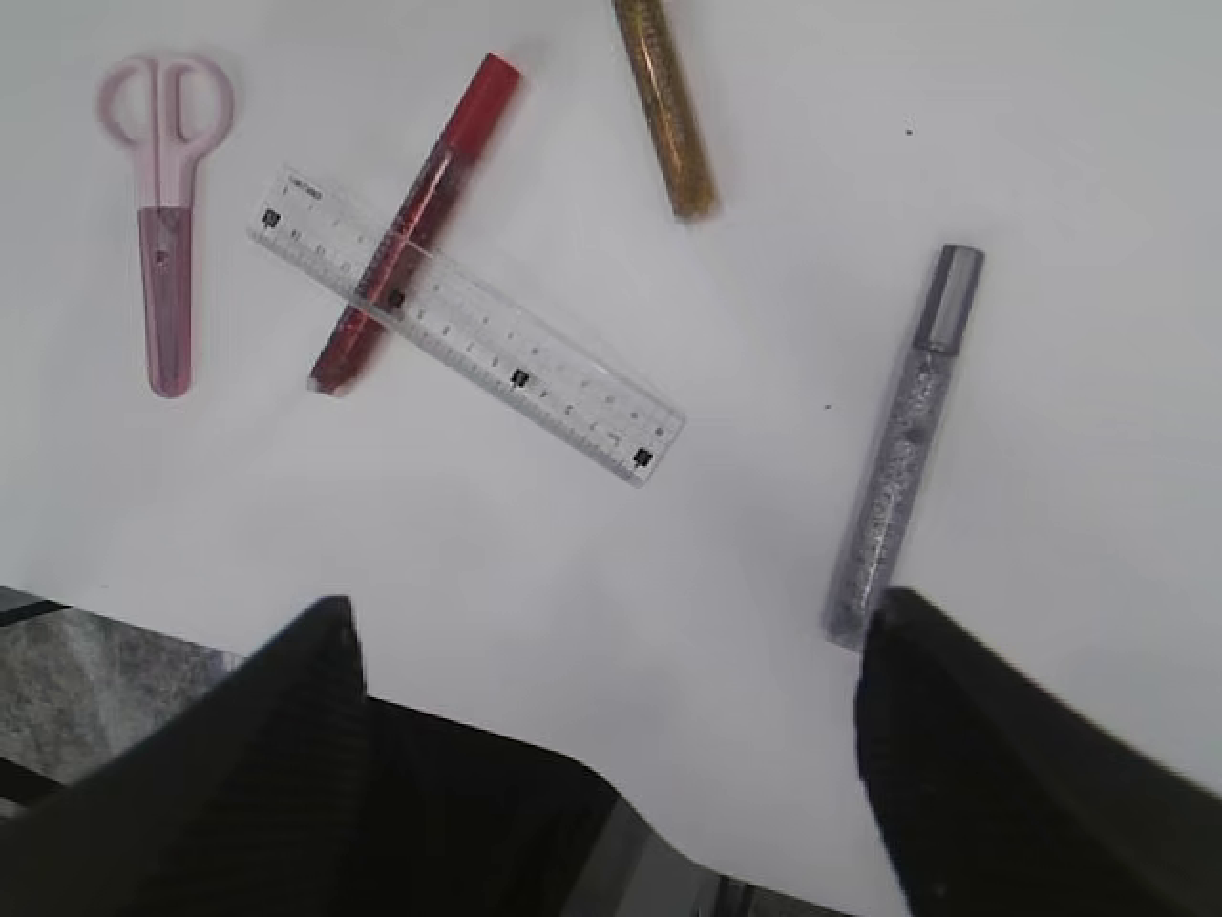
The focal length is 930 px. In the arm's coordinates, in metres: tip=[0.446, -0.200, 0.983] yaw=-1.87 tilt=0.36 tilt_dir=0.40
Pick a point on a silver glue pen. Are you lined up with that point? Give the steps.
Silver glue pen: pixel (875, 535)
Going straight down, the gripper lands at: (734, 413)
Offset right in the picture ≈ 0.045 m
Offset up in the picture ≈ -0.035 m
Picture right, in the arm's axes = (cos(yaw), sin(yaw)) = (cos(-1.87), sin(-1.87)) = (-0.295, -0.956)
Picture up, in the arm's axes = (-sin(yaw), cos(yaw)) = (0.956, -0.295)
Move = offset right × picture right + offset up × picture up = 0.045 × (-0.295, -0.956) + (-0.035) × (0.956, -0.295) = (-0.047, -0.033) m
New position = tip + move = (0.446, -0.200) + (-0.047, -0.033) = (0.399, -0.233) m
Length of the move = √((-0.047)² + (-0.033)²) = 0.057 m
Lined up (within 0.02 m)? 0.057 ≥ 0.02, so no
